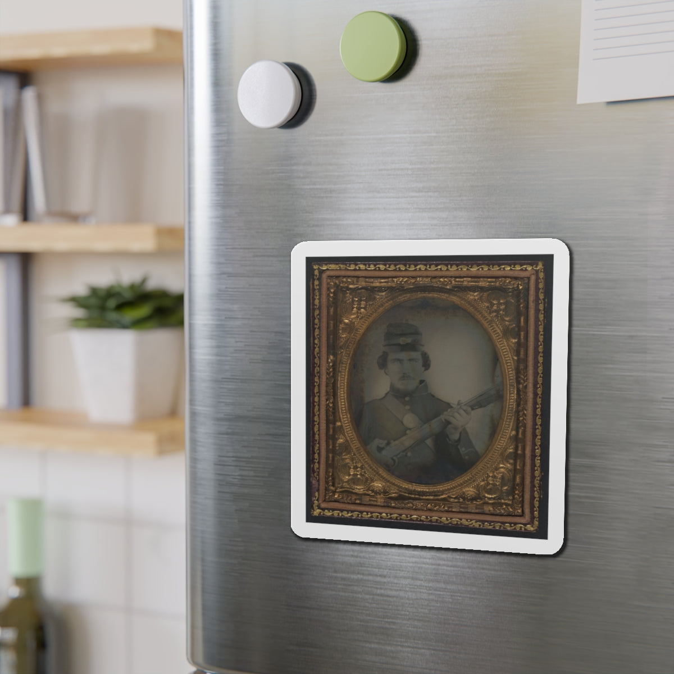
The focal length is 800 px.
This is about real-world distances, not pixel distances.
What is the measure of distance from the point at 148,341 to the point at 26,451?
0.39 meters

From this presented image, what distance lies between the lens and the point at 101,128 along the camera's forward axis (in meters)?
1.13

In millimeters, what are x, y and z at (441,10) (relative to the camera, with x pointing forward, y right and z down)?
(486, 64, -199)

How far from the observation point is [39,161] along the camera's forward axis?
1123 mm

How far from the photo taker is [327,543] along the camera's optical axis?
532 millimetres

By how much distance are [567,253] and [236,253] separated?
0.21 metres

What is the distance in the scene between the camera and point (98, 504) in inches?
50.3

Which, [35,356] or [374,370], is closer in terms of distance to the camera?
[374,370]

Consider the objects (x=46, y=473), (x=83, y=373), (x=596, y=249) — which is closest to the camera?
(x=596, y=249)

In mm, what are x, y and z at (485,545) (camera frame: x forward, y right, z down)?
(499, 93, 130)

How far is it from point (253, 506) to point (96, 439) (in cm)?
57

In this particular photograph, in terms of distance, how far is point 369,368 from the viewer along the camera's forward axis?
52 centimetres

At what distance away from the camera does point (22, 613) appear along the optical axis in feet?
3.96

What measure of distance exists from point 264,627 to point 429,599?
120mm

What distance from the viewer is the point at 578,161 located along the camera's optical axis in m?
0.47

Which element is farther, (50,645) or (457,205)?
(50,645)

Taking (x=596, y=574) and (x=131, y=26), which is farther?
(x=131, y=26)

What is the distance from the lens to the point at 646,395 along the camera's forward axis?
469mm

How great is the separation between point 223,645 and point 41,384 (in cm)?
83

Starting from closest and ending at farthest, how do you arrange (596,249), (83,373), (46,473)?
1. (596,249)
2. (83,373)
3. (46,473)

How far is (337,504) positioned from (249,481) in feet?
0.21

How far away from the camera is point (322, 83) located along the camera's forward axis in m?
0.51

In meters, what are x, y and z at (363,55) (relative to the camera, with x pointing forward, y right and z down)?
(0.49, 0.02, -0.17)
